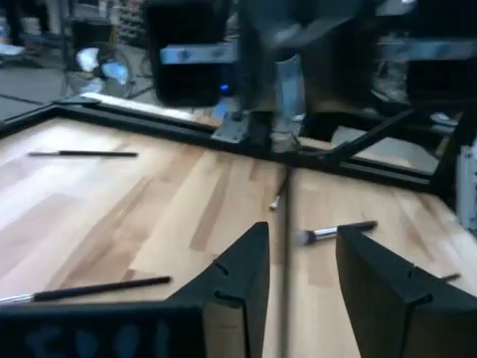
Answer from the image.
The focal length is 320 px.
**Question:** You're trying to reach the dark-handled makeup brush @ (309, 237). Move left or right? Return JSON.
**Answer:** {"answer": "right"}

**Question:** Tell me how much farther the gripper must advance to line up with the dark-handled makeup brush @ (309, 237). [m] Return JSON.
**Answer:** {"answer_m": 0.250}

